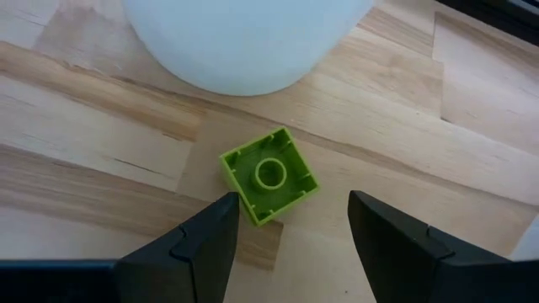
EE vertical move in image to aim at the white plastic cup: Up
